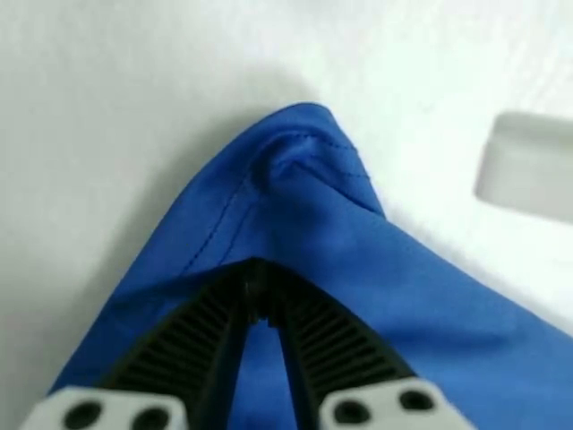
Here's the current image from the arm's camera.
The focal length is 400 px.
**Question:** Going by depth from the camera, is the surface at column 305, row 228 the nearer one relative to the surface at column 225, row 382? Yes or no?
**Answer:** No

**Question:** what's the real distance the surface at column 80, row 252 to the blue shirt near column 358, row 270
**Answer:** ~8.3 cm

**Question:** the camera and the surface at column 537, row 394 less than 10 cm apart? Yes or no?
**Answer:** No

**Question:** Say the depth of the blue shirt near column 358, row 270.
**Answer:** ~12.2 cm

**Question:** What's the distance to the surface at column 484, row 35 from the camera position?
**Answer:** ~11.6 cm

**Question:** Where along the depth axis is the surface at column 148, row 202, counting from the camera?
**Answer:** ~11.9 cm

